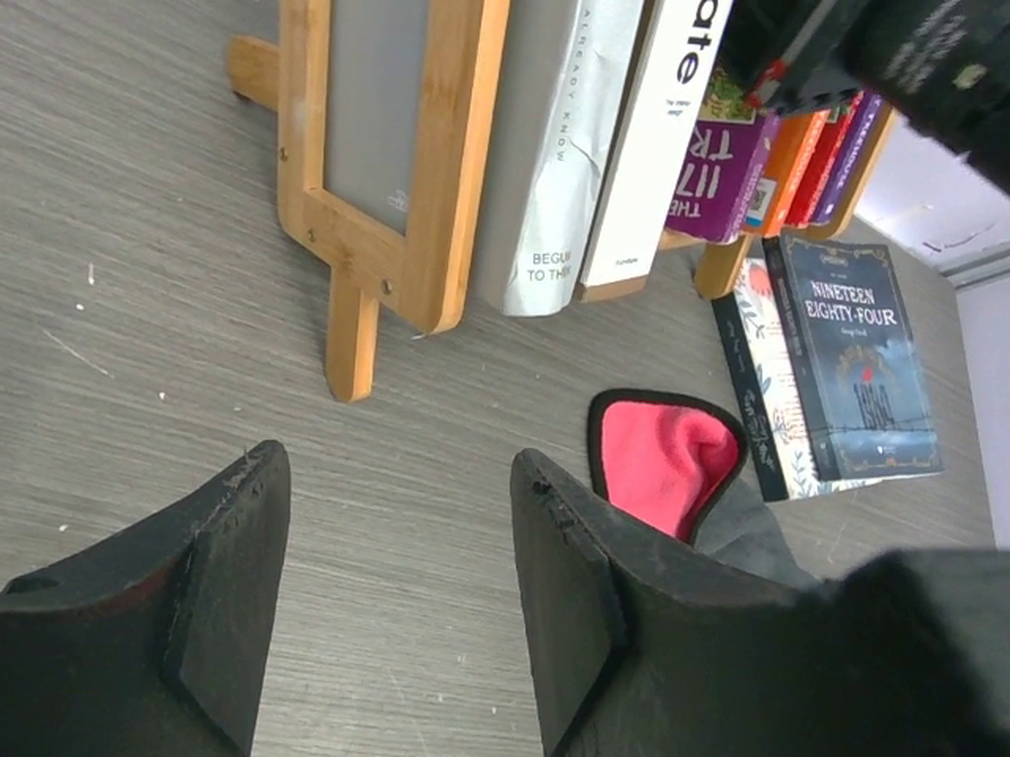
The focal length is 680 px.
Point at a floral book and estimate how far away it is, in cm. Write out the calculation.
Location: (745, 311)
Opposite edges: (722, 298), (821, 493)
Size in the image = √((821 − 722)² + (493 − 298)²) = 219 px
Physical size ≈ 16.9 cm
Distance from the camera = focal length × physical size / size in the image = 680 × 16.9 / 219 = 52.5 cm
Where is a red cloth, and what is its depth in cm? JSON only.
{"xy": [666, 440], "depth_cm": 47.5}
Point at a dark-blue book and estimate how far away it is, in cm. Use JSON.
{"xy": [834, 276], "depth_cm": 58.0}
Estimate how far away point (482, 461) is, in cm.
40.6
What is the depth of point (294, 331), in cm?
36.9
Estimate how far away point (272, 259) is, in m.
0.374
